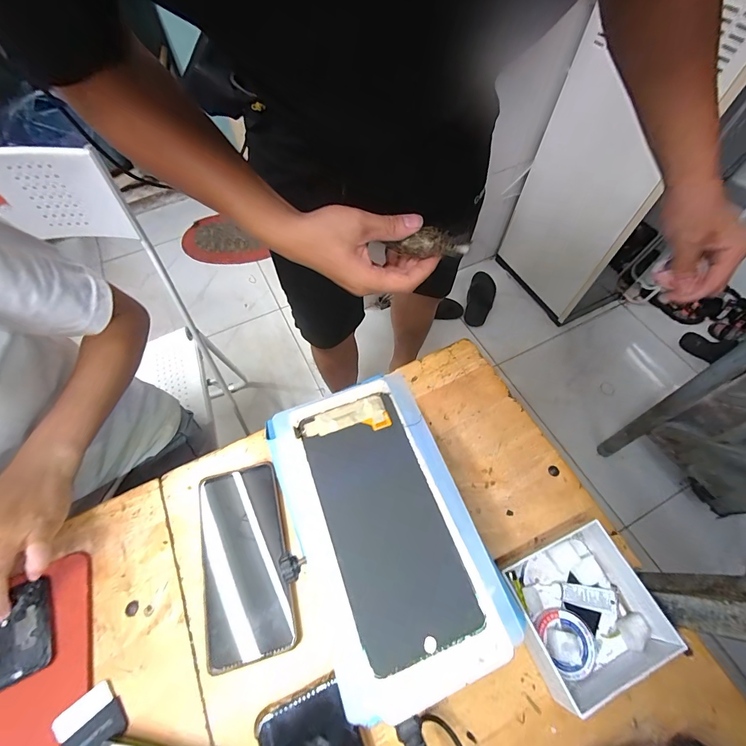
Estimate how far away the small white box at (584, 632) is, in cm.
30.1
